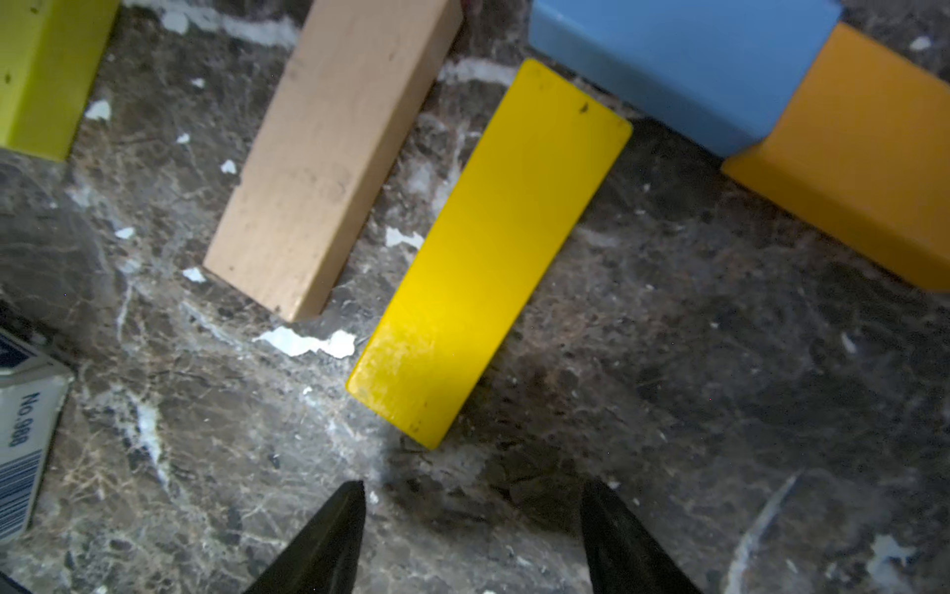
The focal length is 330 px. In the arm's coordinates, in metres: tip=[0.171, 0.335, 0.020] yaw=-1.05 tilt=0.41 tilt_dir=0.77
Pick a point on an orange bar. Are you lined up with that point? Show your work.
Orange bar: pixel (847, 154)
Going straight down, the gripper lands at: (475, 476)
Offset right in the picture ≈ 0.084 m
Offset up in the picture ≈ 0.083 m
Picture right, in the arm's axes = (cos(yaw), sin(yaw)) = (cos(-1.05), sin(-1.05)) = (0.498, -0.867)
Picture up, in the arm's axes = (-sin(yaw), cos(yaw)) = (0.867, 0.498)
Move = offset right × picture right + offset up × picture up = 0.084 × (0.498, -0.867) + 0.083 × (0.867, 0.498) = (0.114, -0.031) m
New position = tip + move = (0.171, 0.335) + (0.114, -0.031) = (0.285, 0.304) m
Length of the move = √(0.114² + (-0.031)²) = 0.118 m
Lined up (within 0.02 m)? 0.118 ≥ 0.02, so no
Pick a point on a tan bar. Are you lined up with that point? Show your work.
Tan bar: pixel (329, 160)
Going straight down, the gripper lands at: (475, 476)
Offset right in the picture ≈ -0.035 m
Offset up in the picture ≈ 0.085 m
Picture right, in the arm's axes = (cos(yaw), sin(yaw)) = (cos(-1.05), sin(-1.05)) = (0.498, -0.867)
Picture up, in the arm's axes = (-sin(yaw), cos(yaw)) = (0.867, 0.498)
Move = offset right × picture right + offset up × picture up = -0.035 × (0.498, -0.867) + 0.085 × (0.867, 0.498) = (0.056, 0.073) m
New position = tip + move = (0.171, 0.335) + (0.056, 0.073) = (0.227, 0.408) m
Length of the move = √(0.056² + 0.073²) = 0.092 m
Lined up (within 0.02 m)? 0.092 ≥ 0.02, so no
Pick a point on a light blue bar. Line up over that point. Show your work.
Light blue bar: pixel (683, 67)
Going straight down, the gripper lands at: (475, 476)
Offset right in the picture ≈ 0.048 m
Offset up in the picture ≈ 0.102 m
Picture right, in the arm's axes = (cos(yaw), sin(yaw)) = (cos(-1.05), sin(-1.05)) = (0.498, -0.867)
Picture up, in the arm's axes = (-sin(yaw), cos(yaw)) = (0.867, 0.498)
Move = offset right × picture right + offset up × picture up = 0.048 × (0.498, -0.867) + 0.102 × (0.867, 0.498) = (0.112, 0.009) m
New position = tip + move = (0.171, 0.335) + (0.112, 0.009) = (0.283, 0.344) m
Length of the move = √(0.112² + 0.009²) = 0.112 m
Already lined up (within 0.02 m)? 0.112 ≥ 0.02, so no
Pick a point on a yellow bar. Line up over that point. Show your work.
Yellow bar: pixel (489, 251)
Going straight down, the gripper lands at: (475, 476)
Offset right in the picture ≈ 0.005 m
Offset up in the picture ≈ 0.064 m
Picture right, in the arm's axes = (cos(yaw), sin(yaw)) = (cos(-1.05), sin(-1.05)) = (0.498, -0.867)
Picture up, in the arm's axes = (-sin(yaw), cos(yaw)) = (0.867, 0.498)
Move = offset right × picture right + offset up × picture up = 0.005 × (0.498, -0.867) + 0.064 × (0.867, 0.498) = (0.058, 0.028) m
New position = tip + move = (0.171, 0.335) + (0.058, 0.028) = (0.229, 0.363) m
Length of the move = √(0.058² + 0.028²) = 0.064 m
Already lined up (within 0.02 m)? 0.064 ≥ 0.02, so no
